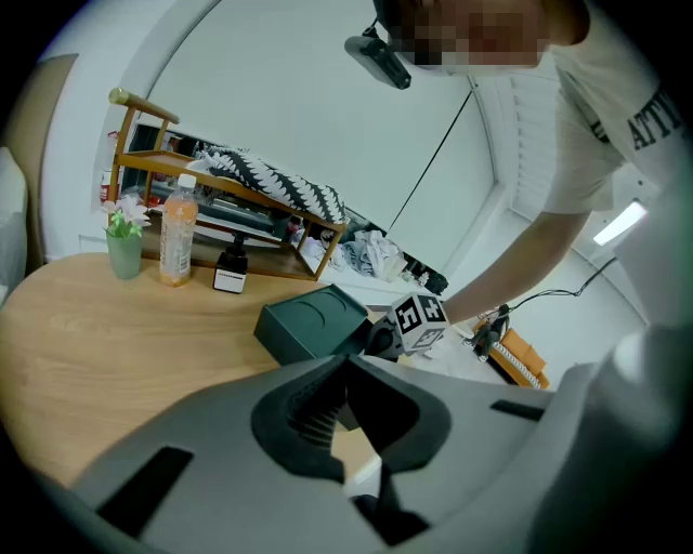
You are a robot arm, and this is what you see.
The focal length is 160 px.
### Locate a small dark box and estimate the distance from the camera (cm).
(230, 277), 32.0 cm

